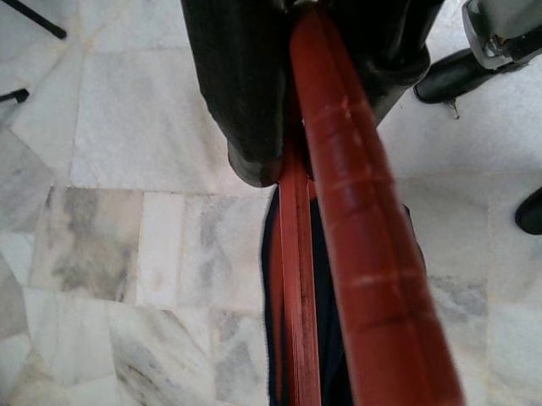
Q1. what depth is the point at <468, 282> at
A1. 63.1 centimeters

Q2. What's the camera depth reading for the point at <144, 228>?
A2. 81.4 centimeters

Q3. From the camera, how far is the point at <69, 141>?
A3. 83.4 centimeters

